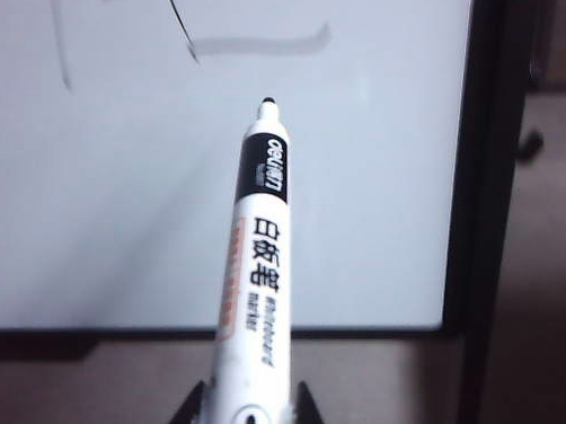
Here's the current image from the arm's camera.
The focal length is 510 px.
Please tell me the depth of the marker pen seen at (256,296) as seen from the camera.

10.6 centimeters

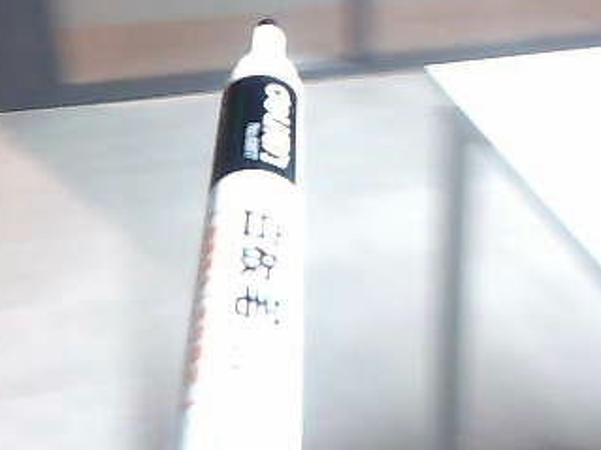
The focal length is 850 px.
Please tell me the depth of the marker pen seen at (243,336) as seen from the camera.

10.9 centimeters

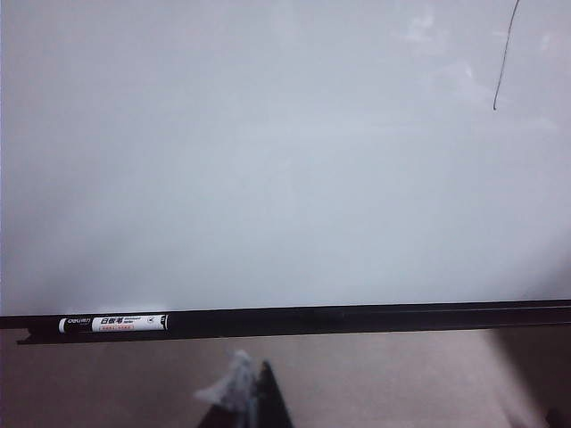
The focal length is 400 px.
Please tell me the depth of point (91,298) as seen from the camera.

43.9 centimeters

